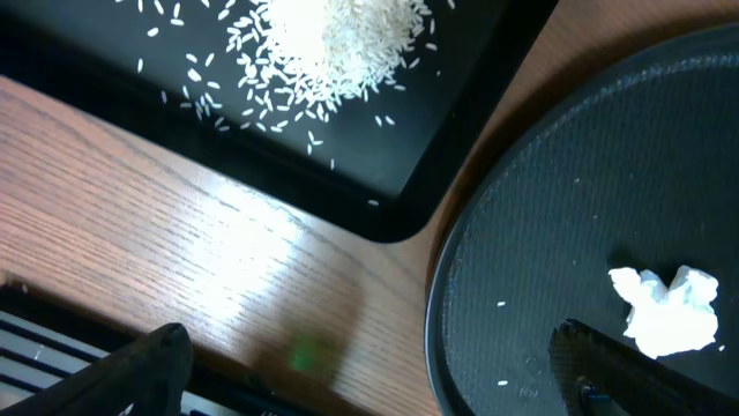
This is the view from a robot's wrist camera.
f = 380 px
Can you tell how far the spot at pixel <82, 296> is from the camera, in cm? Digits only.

24.5

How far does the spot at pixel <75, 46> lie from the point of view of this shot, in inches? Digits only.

7.7

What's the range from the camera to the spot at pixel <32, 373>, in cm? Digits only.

23.8

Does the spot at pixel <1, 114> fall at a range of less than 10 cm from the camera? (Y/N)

N

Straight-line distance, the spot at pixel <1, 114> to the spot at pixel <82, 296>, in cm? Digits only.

11.7

